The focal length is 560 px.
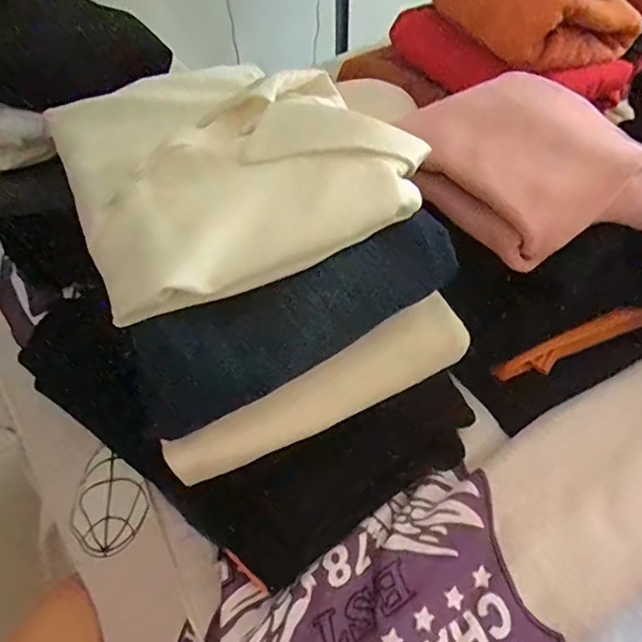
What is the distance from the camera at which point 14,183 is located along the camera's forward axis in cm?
54.1

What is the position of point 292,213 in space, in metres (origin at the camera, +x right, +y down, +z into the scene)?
(-0.018, -0.069, 0.360)

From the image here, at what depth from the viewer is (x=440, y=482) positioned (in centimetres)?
46.1

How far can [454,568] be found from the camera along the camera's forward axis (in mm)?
430

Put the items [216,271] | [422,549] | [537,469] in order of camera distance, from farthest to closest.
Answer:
1. [537,469]
2. [422,549]
3. [216,271]

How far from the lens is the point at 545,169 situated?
437mm

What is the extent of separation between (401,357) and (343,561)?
160 mm

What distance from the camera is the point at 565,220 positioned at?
0.421 meters

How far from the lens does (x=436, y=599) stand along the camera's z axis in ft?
1.364

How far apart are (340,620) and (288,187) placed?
308 mm

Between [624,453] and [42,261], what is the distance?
64.4 cm

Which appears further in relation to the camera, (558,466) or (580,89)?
(580,89)

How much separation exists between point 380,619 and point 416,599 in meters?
0.032

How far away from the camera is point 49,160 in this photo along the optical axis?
1.768 ft

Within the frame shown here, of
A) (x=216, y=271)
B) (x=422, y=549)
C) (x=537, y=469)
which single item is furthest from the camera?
(x=537, y=469)

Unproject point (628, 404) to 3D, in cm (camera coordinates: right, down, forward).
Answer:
(28.3, 7.7, 51.6)

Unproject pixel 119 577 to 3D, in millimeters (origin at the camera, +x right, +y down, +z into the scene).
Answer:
(-173, 220, 481)

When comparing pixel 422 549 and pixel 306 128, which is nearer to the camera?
pixel 306 128

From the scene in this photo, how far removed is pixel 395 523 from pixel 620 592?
0.578 feet

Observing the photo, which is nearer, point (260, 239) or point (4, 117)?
point (260, 239)

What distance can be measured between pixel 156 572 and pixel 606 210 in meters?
0.467

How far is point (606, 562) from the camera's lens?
44.1 centimetres

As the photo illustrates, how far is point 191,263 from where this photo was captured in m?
0.336
